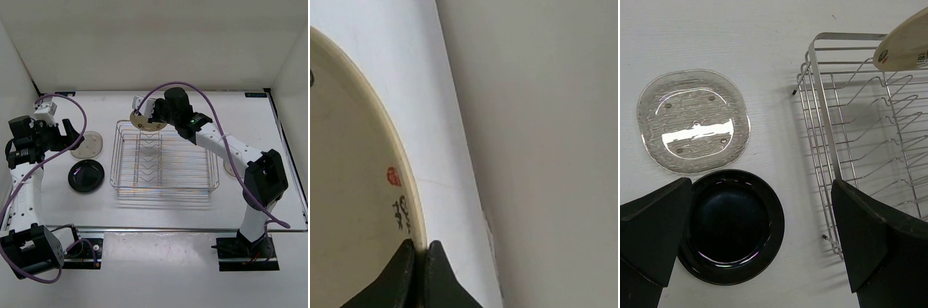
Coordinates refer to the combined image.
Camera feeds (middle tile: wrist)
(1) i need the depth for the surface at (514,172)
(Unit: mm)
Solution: ~517 mm
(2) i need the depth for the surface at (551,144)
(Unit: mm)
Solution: ~480 mm
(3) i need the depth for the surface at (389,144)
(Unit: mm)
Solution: ~146 mm
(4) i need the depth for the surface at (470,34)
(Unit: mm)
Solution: ~513 mm
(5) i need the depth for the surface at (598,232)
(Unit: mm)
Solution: ~467 mm
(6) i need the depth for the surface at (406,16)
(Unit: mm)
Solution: ~487 mm
